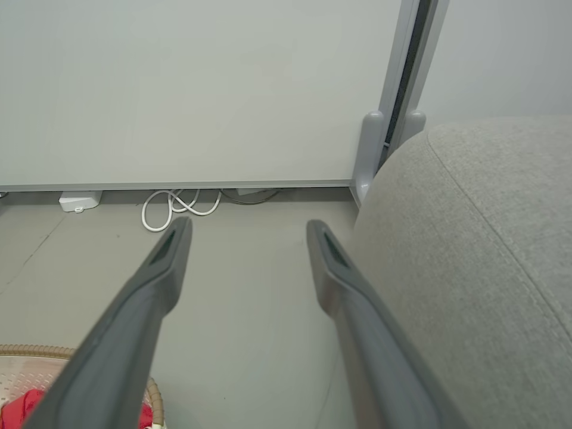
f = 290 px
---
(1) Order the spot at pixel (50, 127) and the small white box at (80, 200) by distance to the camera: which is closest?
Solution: The spot at pixel (50, 127)
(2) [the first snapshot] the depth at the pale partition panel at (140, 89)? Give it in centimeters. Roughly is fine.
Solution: 53 centimetres
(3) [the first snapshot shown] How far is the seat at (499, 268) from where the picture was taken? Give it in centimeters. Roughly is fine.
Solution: 19 centimetres
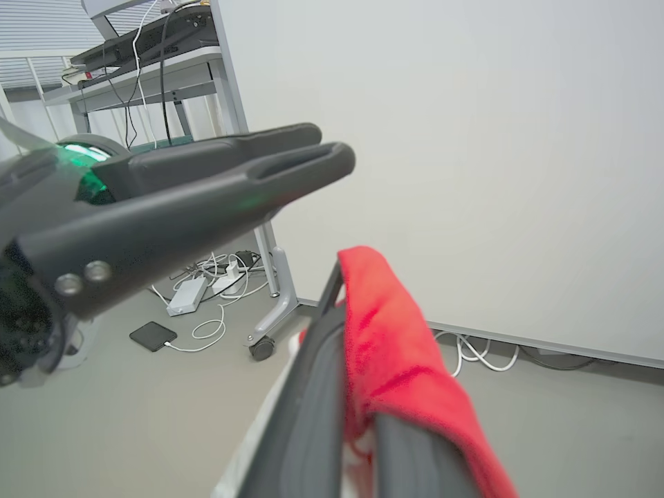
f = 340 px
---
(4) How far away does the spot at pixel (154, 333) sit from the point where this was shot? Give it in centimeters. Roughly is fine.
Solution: 115 centimetres
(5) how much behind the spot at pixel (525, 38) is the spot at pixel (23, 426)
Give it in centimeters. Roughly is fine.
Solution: 40 centimetres
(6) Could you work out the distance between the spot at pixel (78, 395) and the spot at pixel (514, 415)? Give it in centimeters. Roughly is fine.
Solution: 109 centimetres
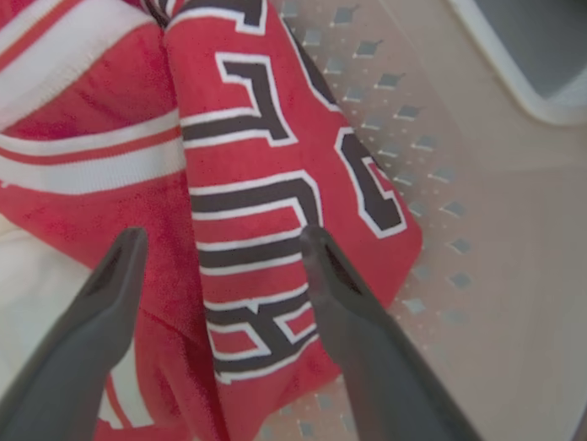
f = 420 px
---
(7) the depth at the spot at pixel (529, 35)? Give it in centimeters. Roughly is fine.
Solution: 33 centimetres
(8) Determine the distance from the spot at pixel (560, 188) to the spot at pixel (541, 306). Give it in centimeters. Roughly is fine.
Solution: 3 centimetres
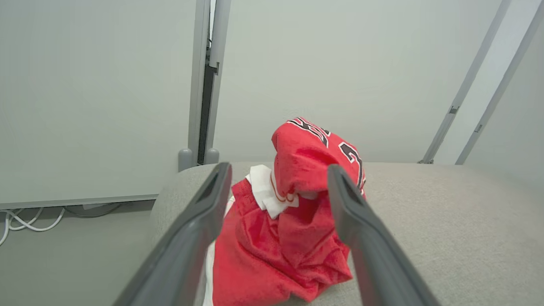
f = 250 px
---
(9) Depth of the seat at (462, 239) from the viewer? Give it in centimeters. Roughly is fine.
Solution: 37 centimetres
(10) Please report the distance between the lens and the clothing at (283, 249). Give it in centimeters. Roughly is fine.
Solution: 22 centimetres
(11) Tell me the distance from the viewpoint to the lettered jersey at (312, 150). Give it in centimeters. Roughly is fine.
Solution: 21 centimetres
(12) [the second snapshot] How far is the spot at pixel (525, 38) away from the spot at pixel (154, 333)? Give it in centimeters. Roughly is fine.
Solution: 125 centimetres
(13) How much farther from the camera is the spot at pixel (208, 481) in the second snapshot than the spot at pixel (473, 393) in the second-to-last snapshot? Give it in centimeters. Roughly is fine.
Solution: 52 centimetres
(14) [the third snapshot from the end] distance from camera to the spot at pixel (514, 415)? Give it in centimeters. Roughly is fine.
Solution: 63 centimetres
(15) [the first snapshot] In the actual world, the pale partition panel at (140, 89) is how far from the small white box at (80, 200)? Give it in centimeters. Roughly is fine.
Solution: 37 centimetres
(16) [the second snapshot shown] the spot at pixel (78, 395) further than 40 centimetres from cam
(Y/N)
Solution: Y
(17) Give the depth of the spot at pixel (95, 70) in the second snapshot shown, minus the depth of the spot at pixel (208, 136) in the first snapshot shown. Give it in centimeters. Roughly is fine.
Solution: 67 centimetres
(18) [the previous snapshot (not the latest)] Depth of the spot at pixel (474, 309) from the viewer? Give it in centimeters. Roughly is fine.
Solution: 13 centimetres
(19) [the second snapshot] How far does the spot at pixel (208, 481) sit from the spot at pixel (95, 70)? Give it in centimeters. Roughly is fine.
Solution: 141 centimetres
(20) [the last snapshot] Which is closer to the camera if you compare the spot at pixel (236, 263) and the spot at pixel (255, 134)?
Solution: The spot at pixel (236, 263)
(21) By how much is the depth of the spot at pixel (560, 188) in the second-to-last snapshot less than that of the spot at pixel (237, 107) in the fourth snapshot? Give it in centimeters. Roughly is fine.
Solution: 62 centimetres
